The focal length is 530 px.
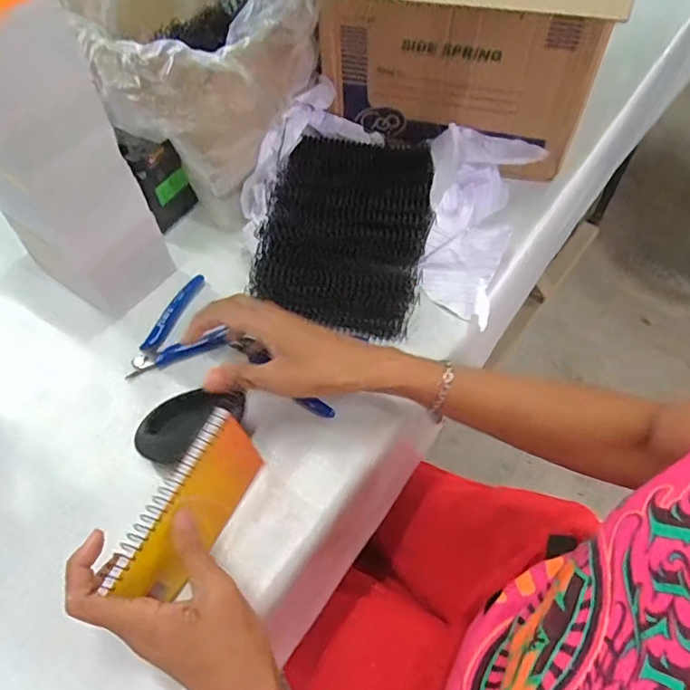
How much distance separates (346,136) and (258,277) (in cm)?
21.9

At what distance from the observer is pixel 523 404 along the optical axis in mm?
382

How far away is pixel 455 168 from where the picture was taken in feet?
1.781

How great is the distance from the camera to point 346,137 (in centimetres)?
60.8

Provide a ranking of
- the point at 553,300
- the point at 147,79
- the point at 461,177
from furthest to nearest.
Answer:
the point at 553,300, the point at 461,177, the point at 147,79

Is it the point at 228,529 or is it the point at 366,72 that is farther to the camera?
the point at 366,72

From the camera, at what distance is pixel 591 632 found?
260 millimetres

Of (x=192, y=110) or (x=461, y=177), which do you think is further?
(x=461, y=177)

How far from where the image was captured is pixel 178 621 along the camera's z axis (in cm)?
31.1

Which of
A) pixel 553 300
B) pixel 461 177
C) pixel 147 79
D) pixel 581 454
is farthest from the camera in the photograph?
pixel 553 300

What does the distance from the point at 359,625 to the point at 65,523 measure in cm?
29.3

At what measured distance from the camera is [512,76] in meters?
0.516

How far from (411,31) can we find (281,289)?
27.9 centimetres

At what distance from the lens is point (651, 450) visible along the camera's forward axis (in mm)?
358

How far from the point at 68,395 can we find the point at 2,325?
113mm

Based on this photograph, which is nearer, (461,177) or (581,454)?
(581,454)

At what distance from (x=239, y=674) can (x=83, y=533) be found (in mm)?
176

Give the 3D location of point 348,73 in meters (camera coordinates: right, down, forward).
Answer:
(0.003, -0.291, 0.567)

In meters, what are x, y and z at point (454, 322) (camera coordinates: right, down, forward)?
(0.104, -0.021, 0.502)

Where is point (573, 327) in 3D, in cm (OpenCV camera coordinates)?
(59.6, -4.6, 138.0)

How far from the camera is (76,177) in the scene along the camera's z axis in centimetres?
43.5

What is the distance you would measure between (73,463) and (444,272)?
375 mm

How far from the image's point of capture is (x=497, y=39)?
484mm
